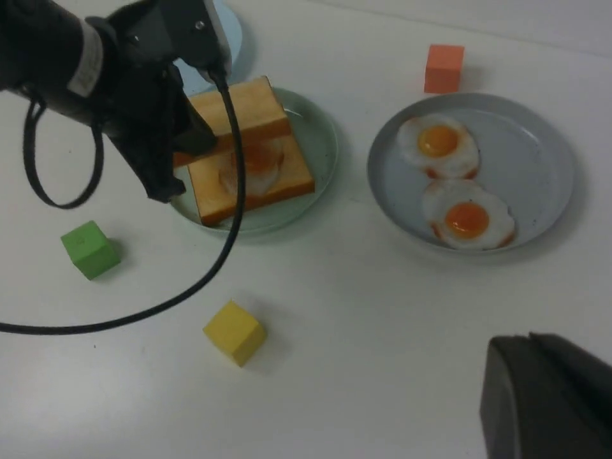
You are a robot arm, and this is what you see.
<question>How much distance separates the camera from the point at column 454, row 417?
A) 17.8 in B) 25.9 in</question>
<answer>A) 17.8 in</answer>
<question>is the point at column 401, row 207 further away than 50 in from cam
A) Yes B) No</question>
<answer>B) No</answer>
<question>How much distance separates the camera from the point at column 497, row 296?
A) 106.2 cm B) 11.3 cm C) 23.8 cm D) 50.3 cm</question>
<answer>D) 50.3 cm</answer>
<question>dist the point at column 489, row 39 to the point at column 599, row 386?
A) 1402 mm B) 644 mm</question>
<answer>B) 644 mm</answer>
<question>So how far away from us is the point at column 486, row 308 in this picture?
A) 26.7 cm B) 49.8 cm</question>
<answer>B) 49.8 cm</answer>
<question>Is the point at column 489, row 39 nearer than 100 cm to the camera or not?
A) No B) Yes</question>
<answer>B) Yes</answer>
